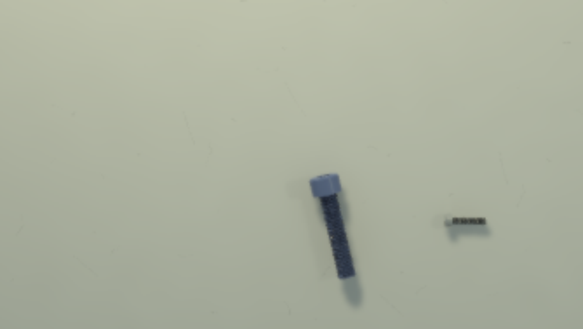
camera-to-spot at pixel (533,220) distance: 14.6 in.
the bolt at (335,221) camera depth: 14.7 in.
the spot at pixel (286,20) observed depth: 14.8 in.
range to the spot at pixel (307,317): 15.4 in.
